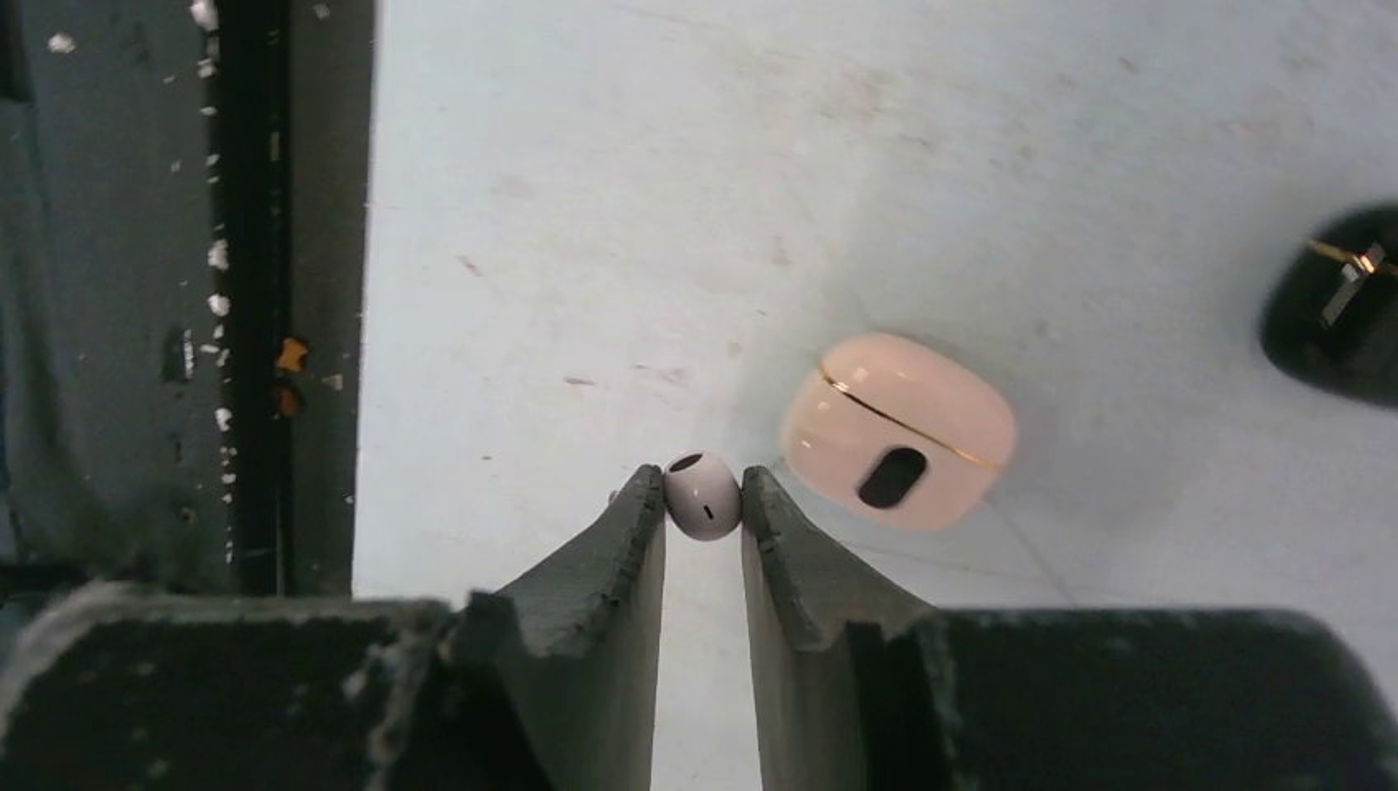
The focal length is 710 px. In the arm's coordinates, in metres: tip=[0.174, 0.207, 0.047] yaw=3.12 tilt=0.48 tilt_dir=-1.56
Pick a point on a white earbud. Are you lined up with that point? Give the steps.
White earbud: pixel (701, 485)
Spot straight below the gripper: (701, 481)
Error right in the picture ≈ 0.001 m
Error up in the picture ≈ 0.004 m
Picture right, in the arm's axes = (cos(yaw), sin(yaw)) = (cos(3.12), sin(3.12)) = (-1.000, 0.022)
Picture up, in the arm's axes = (-sin(yaw), cos(yaw)) = (-0.022, -1.000)
Move = error right × picture right + error up × picture up = 0.001 × (-1.000, 0.022) + 0.004 × (-0.022, -1.000) = (-0.001, -0.004) m
Goal = tip + move = (0.174, 0.207) + (-0.001, -0.004) = (0.173, 0.203) m
Distance to move = √((-0.001)² + (-0.004)²) = 0.004 m
Lined up (within 0.02 m)? 0.004 < 0.02, so yes
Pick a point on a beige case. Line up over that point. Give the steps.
Beige case: pixel (896, 412)
Spot straight below the gripper: (701, 481)
Error right in the picture ≈ 0.045 m
Error up in the picture ≈ 0.008 m
Picture right, in the arm's axes = (cos(yaw), sin(yaw)) = (cos(3.12), sin(3.12)) = (-1.000, 0.022)
Picture up, in the arm's axes = (-sin(yaw), cos(yaw)) = (-0.022, -1.000)
Move = error right × picture right + error up × picture up = 0.045 × (-1.000, 0.022) + 0.008 × (-0.022, -1.000) = (-0.045, -0.007) m
Goal = tip + move = (0.174, 0.207) + (-0.045, -0.007) = (0.129, 0.200) m
Distance to move = √((-0.045)² + (-0.007)²) = 0.046 m
Lined up to begin with (within 0.02 m)? 0.046 ≥ 0.02, so no
